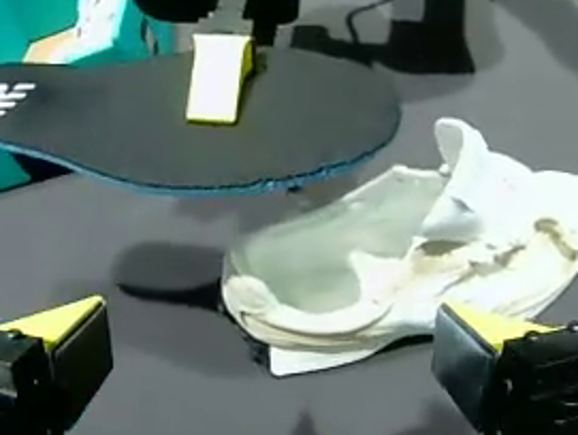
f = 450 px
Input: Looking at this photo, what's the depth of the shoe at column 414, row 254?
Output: 9.6 in
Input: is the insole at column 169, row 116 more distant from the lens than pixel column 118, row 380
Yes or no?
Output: no
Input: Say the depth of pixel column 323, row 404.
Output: 12.2 in
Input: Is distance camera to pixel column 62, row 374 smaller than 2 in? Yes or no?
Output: no
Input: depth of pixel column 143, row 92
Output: 7.8 in
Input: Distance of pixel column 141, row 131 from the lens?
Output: 7.3 in
